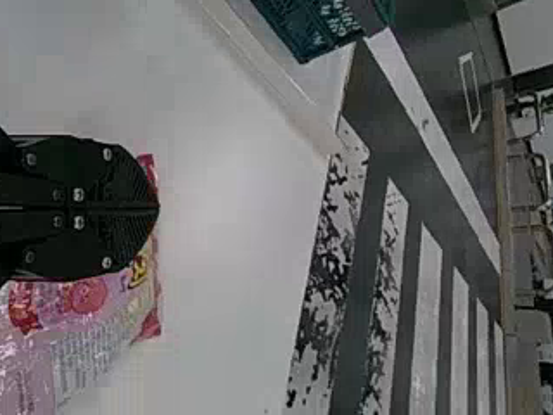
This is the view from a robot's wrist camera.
- Pixel <538, 362> vs pixel <159, 61>, which is nearer the lens?
= pixel <159, 61>
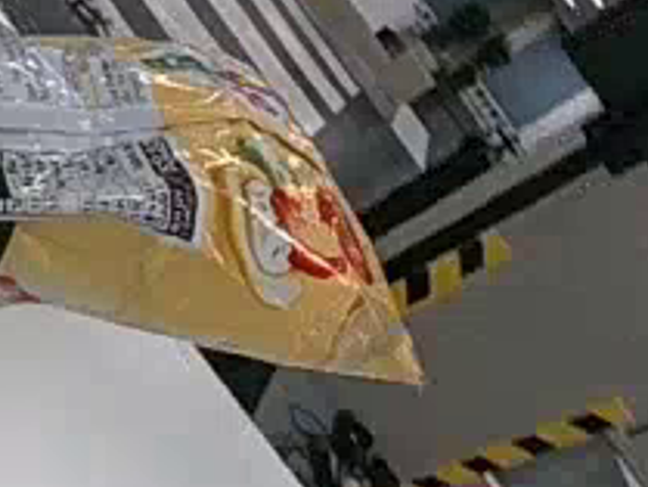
- Pixel <500, 35> vs pixel <516, 268>, which is nearer the lens?
= pixel <516, 268>
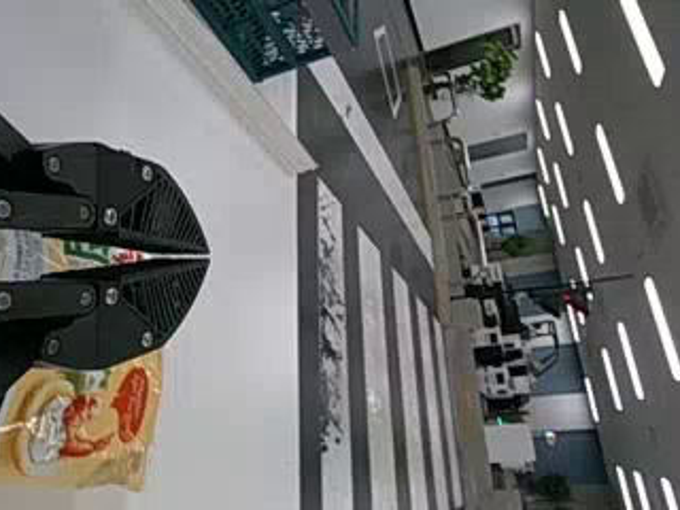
- Pixel <281, 132> vs pixel <353, 451>, which is nearer the lens?
= pixel <281, 132>
